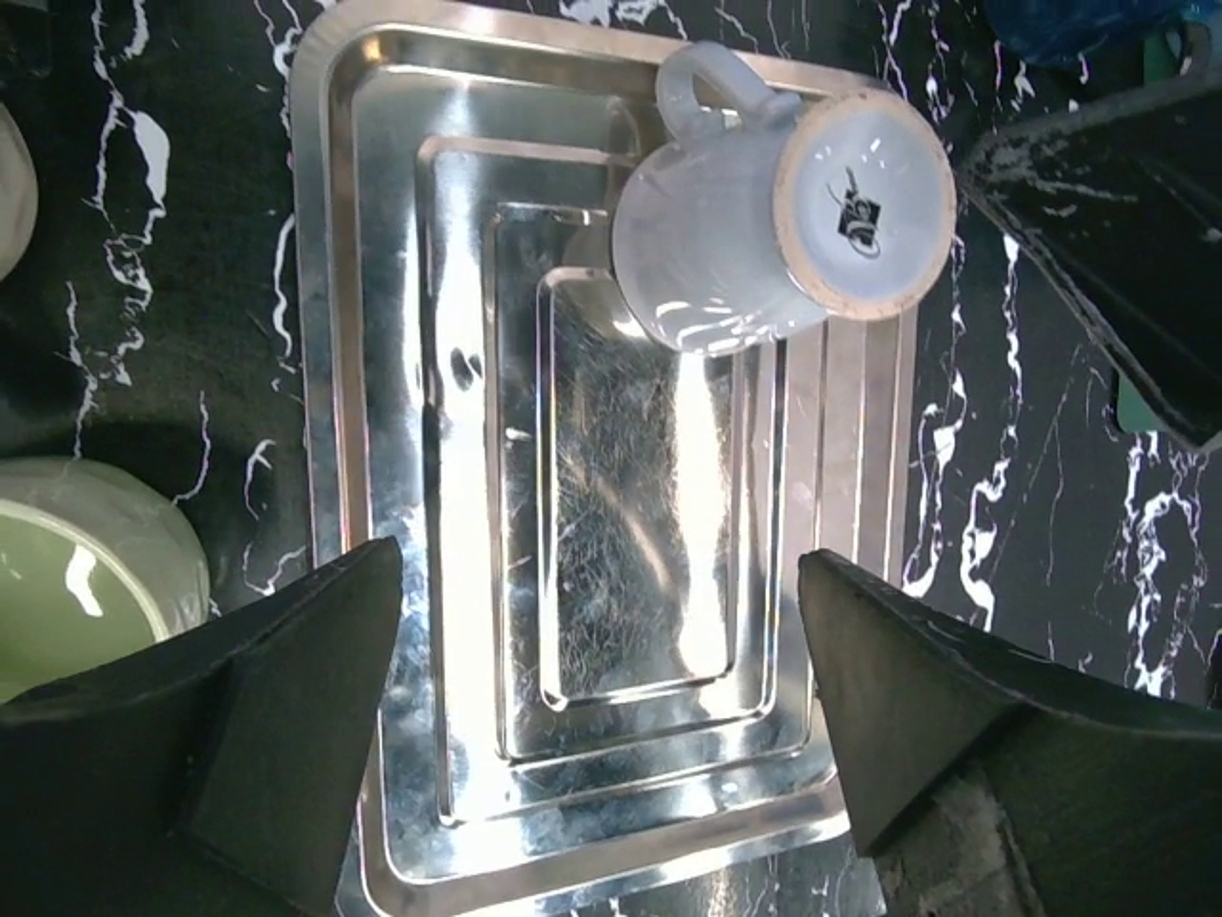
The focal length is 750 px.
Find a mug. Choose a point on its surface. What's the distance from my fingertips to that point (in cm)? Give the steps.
Where the fingertips would meet: at (604, 562), depth ≈ 14.9 cm
Mug: at (787, 218), depth ≈ 20.9 cm
Forward = object depth - fingertip depth = 20.9 - 14.9 = 6.0 cm
Right of the fingertips ≈ 5.1 cm
Down from the fingertips ≈ -8.9 cm
Distance = √(forward² + right² + down²) = √(6.0² + 5.1² + (-8.9)²) = 11.9 cm
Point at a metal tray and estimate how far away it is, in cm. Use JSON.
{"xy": [604, 501], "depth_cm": 30.2}
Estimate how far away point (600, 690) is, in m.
0.313
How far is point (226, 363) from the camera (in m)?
0.246
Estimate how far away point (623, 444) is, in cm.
30.2
